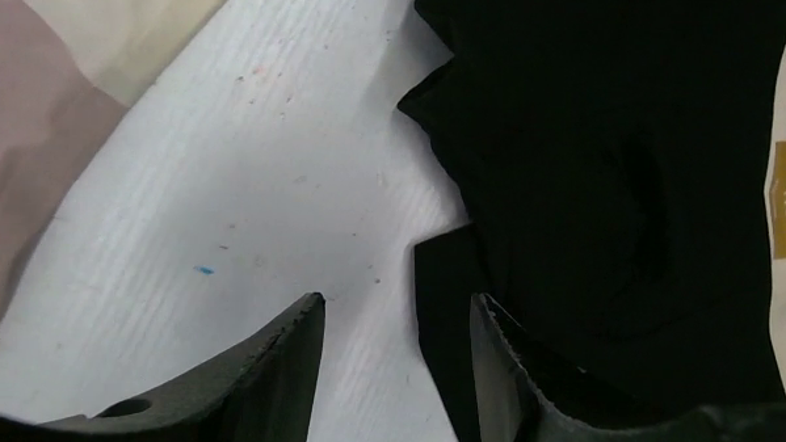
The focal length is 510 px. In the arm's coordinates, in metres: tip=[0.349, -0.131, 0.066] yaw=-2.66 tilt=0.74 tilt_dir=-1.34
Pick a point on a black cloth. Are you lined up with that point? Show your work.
Black cloth: pixel (595, 117)
Where the gripper would land if it went straight down: (372, 261)
Offset right in the image ≈ 0.093 m
Offset up in the image ≈ 0.057 m
Image right, in the arm's axes = (cos(yaw), sin(yaw)) = (cos(-2.66), sin(-2.66)) = (-0.886, -0.463)
Image up, in the arm's axes = (-sin(yaw), cos(yaw)) = (0.463, -0.886)
Move = offset right × image right + offset up × image up = 0.093 × (-0.886, -0.463) + 0.057 × (0.463, -0.886) = (-0.056, -0.094) m
Goal = tip + move = (0.349, -0.131) + (-0.056, -0.094) = (0.293, -0.225) m
Length of the move = √((-0.056)² + (-0.094)²) = 0.109 m
Lined up (within 0.02 m)? 0.109 ≥ 0.02, so no
